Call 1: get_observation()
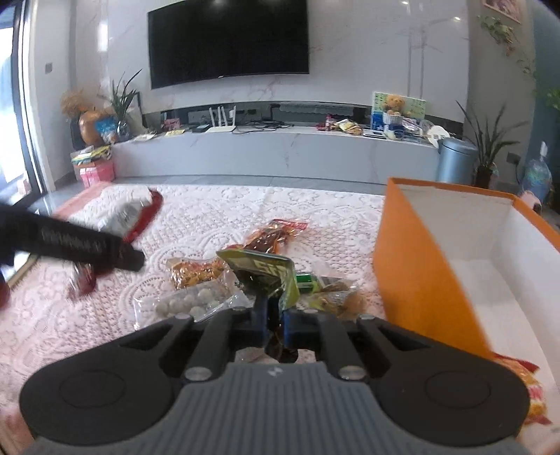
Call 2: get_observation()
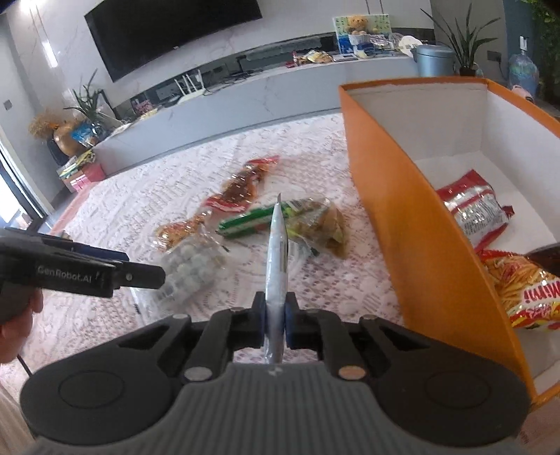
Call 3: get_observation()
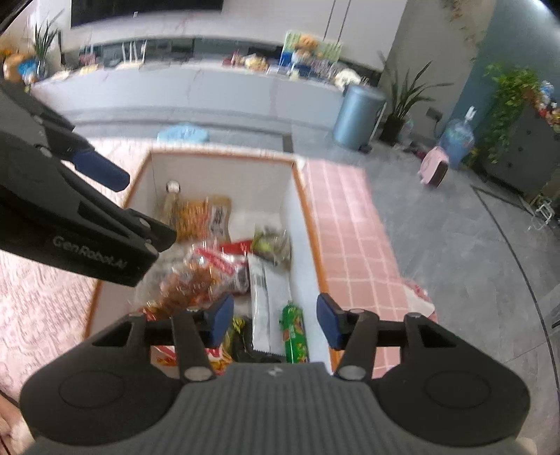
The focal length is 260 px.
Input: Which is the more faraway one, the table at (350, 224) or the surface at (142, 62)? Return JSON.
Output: {"estimate": "surface at (142, 62)"}
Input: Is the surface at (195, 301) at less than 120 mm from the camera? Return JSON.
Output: {"estimate": false}
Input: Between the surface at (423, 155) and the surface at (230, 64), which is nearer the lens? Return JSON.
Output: {"estimate": "surface at (230, 64)"}
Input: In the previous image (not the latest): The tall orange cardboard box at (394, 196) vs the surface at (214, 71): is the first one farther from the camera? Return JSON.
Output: {"estimate": false}
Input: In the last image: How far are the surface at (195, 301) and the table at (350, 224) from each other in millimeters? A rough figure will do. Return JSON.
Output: {"estimate_mm": 319}
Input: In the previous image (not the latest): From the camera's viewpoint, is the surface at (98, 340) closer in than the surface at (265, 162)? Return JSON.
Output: {"estimate": true}
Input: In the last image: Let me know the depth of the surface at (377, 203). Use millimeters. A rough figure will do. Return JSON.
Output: {"estimate_mm": 1257}
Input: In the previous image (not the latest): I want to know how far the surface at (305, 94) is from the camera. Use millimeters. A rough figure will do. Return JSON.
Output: {"estimate_mm": 1449}
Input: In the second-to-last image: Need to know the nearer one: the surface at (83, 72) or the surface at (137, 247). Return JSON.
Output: {"estimate": "surface at (137, 247)"}
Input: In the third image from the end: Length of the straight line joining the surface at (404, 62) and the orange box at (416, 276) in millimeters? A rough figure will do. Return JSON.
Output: {"estimate_mm": 1864}
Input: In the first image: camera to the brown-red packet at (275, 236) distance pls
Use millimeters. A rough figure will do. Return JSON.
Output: {"estimate_mm": 363}
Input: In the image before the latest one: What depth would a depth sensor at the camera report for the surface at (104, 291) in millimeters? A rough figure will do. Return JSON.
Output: {"estimate_mm": 132}
